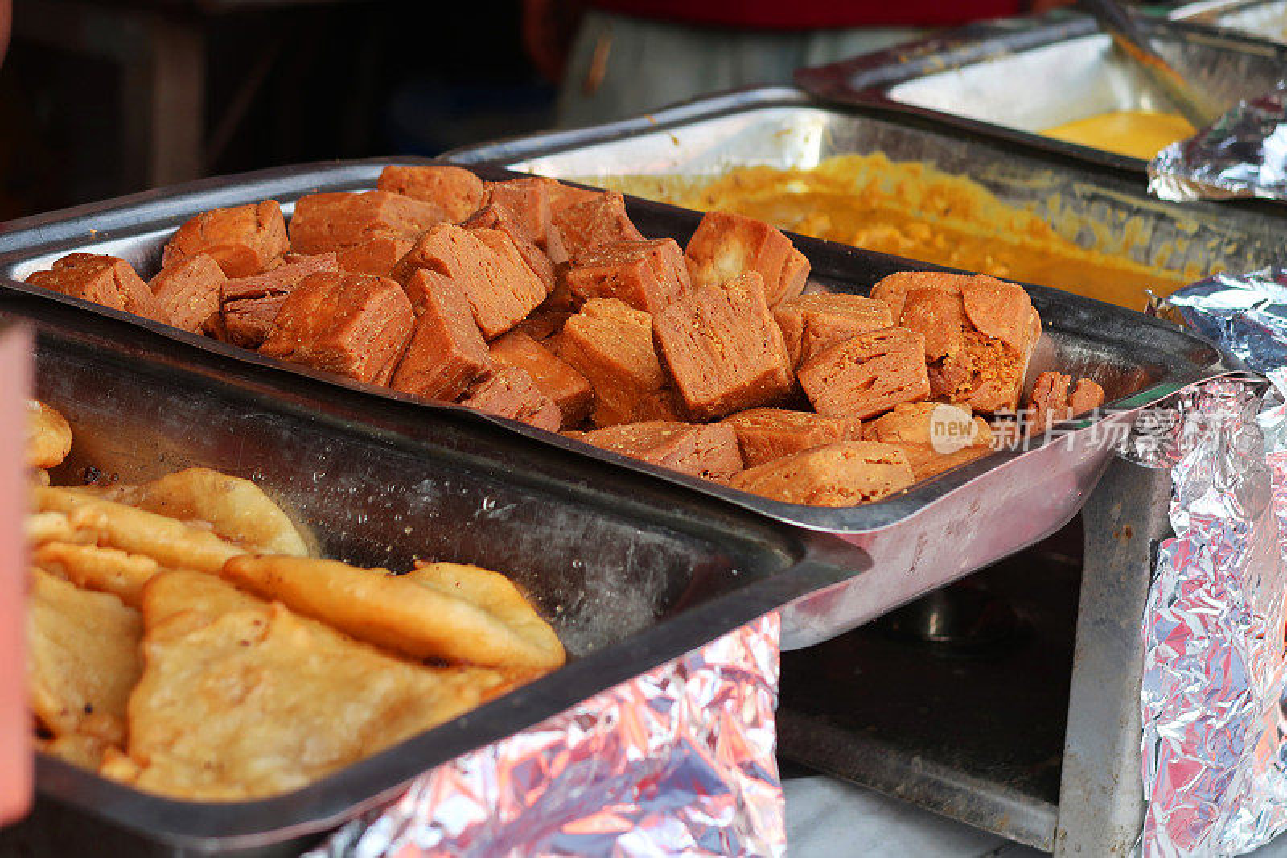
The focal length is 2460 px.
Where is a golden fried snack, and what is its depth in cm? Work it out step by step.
Pixel: (269, 699)
Opposite edges: (131, 702), (507, 686)
Size in pixels = √((507 - 131)² + (702 - 686)²) = 376 px
True size ≈ 11.2 cm
Distance from the camera = focal length × true size / size in pixels = 2460 × 11.2 / 376 = 73.3 cm
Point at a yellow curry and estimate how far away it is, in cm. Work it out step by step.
Pixel: (914, 221)
Opposite edges: (596, 182), (1204, 274)
Size in pixels = √((1204 - 596)² + (274 - 182)²) = 615 px
True size ≈ 32.5 cm
Distance from the camera = focal length × true size / size in pixels = 2460 × 32.5 / 615 = 130.0 cm
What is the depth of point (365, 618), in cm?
76.2
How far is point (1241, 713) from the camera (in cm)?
96.6
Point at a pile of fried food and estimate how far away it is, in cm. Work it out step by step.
Pixel: (607, 327)
Opposite edges: (28, 279), (1089, 408)
Size in pixels = √((1089 - 28)² + (408 - 279)²) = 1069 px
True size ≈ 41.0 cm
Distance from the camera = focal length × true size / size in pixels = 2460 × 41.0 / 1069 = 94.3 cm
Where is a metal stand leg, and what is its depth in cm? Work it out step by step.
Pixel: (1109, 664)
Opposite edges: (1093, 853), (1128, 464)
Size in pixels = √((1128 - 1093)² + (853 - 464)²) = 391 px
True size ≈ 15.1 cm
Distance from the camera = focal length × true size / size in pixels = 2460 × 15.1 / 391 = 95.0 cm
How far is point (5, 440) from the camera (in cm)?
62.4
